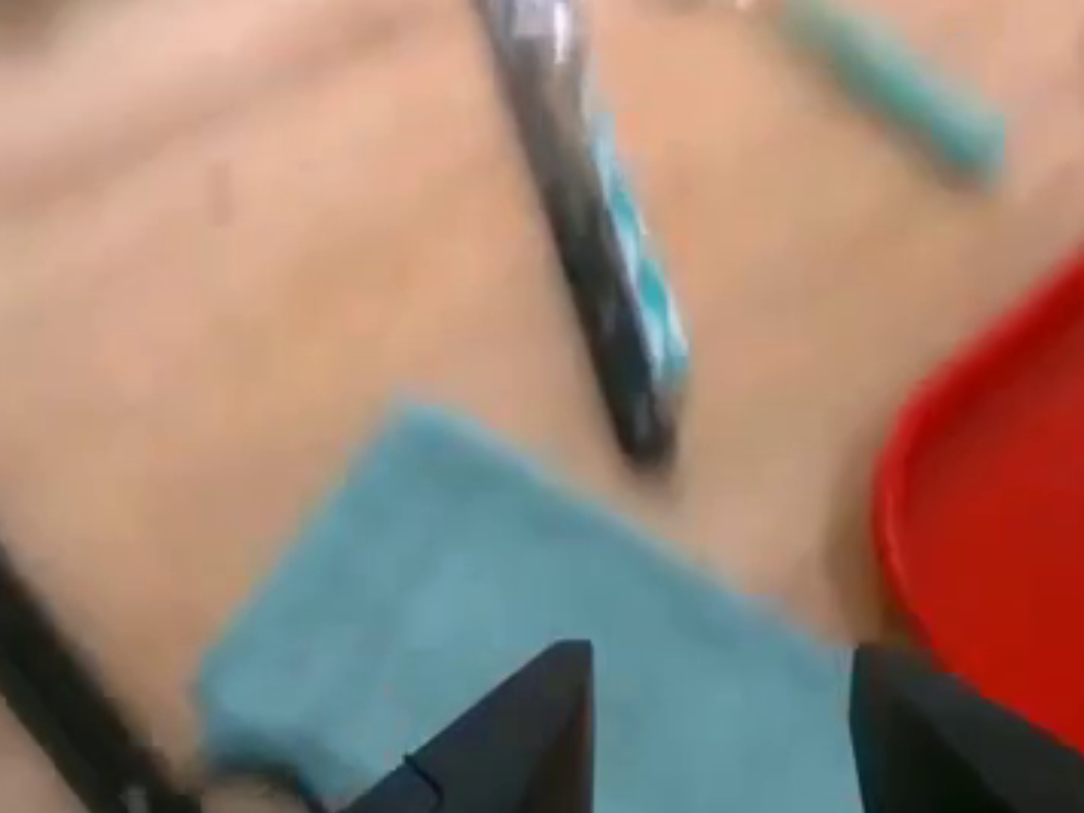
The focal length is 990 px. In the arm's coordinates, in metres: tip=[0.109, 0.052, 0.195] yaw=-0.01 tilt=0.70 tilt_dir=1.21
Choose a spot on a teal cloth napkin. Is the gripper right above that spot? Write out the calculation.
Teal cloth napkin: at (452, 564)
Spot straight below the gripper: (487, 781)
Offset right in the picture ≈ -0.016 m
Offset up in the picture ≈ 0.067 m
Picture right, in the arm's axes = (cos(yaw), sin(yaw)) = (cos(-0.01), sin(-0.01)) = (1.000, -0.010)
Picture up, in the arm's axes = (-sin(yaw), cos(yaw)) = (0.010, 1.000)
Move = offset right * picture right + offset up * picture up = -0.016 * (1.000, -0.010) + 0.067 * (0.010, 1.000) = (-0.015, 0.067) m
Target = tip + move = (0.109, 0.052) + (-0.015, 0.067) = (0.094, 0.119) m
Distance to move = sqrt((-0.015)^2 + 0.067^2) = 0.069 m
Lined up (within 0.02 m)? 0.069 >= 0.02, so no
